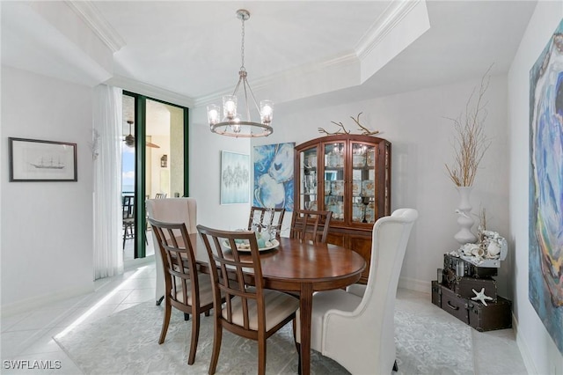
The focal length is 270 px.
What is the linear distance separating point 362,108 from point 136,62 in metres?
2.96

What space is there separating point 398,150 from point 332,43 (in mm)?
1511

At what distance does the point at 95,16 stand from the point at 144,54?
0.75 m

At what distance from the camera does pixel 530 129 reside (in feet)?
5.98

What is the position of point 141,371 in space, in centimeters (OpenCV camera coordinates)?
(-96, 126, 187)

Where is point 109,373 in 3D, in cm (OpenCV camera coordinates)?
(-117, 127, 186)

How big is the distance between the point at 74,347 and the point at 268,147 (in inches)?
135

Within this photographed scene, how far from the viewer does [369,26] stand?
2.61 meters

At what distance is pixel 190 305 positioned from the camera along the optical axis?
2031 mm

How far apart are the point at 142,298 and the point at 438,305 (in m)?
3.23

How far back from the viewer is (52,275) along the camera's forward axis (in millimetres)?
3008

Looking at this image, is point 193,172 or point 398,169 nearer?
point 398,169

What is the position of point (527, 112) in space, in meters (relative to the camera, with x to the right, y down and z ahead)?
(1.83, -0.56, 2.03)

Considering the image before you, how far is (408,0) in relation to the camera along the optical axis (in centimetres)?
217

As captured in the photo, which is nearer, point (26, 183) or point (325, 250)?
point (325, 250)

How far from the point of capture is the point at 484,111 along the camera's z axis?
2.93 meters

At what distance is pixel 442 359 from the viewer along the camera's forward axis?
2008 mm

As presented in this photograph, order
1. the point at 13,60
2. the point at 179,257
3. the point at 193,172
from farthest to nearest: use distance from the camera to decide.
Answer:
the point at 193,172
the point at 13,60
the point at 179,257

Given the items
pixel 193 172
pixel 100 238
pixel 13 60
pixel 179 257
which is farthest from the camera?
pixel 193 172

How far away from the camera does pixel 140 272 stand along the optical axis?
4.00m

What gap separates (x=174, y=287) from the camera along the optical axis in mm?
2199

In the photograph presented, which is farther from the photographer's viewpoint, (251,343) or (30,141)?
(30,141)

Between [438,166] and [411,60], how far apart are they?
1.31 meters
